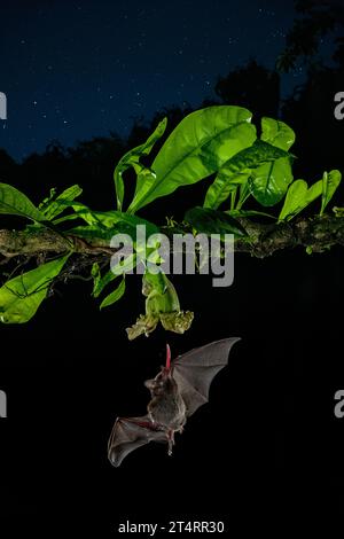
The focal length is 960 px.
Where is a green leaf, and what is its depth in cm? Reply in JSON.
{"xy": [195, 150], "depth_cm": 90.5}
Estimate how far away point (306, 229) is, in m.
0.936
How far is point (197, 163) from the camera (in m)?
0.906
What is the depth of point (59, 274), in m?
0.944
